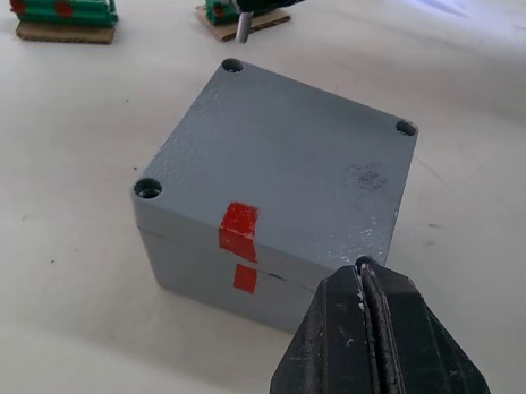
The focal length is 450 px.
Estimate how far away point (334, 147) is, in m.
0.152
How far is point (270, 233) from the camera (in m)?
0.130
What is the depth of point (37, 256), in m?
0.172
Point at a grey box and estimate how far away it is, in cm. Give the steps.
Pixel: (276, 181)
Endpoints: (154, 157), (390, 242)
Apparent size = sqrt((390 - 154)^2 + (242 - 157)^2) = 251 px
True size: about 7.6 cm
Depth = focal length * true size / apparent size = 450 * 7.6 / 251 = 13.6 cm
